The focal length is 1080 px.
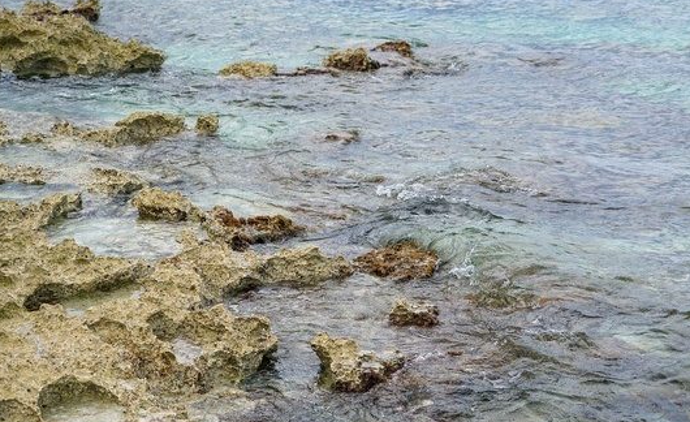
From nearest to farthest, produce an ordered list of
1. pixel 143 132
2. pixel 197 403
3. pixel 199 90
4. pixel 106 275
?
pixel 197 403, pixel 106 275, pixel 143 132, pixel 199 90

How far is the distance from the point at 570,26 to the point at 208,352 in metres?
11.9

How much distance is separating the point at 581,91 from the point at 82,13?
24.6 ft

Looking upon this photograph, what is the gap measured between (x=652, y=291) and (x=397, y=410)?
2685 mm

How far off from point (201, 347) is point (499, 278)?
2.54 m

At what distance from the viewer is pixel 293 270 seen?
8046 millimetres

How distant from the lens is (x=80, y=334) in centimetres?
661

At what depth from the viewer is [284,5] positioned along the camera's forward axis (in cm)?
1784

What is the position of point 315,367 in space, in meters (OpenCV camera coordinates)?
(-0.19, 0.99, 6.84)

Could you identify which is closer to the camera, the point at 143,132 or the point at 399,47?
the point at 143,132

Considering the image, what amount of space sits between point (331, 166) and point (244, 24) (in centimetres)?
643

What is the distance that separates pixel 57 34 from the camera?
536 inches

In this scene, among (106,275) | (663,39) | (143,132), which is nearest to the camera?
(106,275)

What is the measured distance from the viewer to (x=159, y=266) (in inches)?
303

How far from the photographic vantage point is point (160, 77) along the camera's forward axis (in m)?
13.8

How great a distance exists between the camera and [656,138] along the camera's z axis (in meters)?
12.0

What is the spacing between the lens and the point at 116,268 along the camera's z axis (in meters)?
7.60

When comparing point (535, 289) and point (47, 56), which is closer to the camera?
point (535, 289)

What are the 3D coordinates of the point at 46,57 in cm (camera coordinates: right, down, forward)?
(-372, -190, 1336)

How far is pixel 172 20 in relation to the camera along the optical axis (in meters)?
16.8

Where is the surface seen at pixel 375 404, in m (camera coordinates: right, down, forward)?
(0.18, 1.14, 6.38)

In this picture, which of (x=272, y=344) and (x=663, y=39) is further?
(x=663, y=39)

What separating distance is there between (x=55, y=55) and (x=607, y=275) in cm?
792
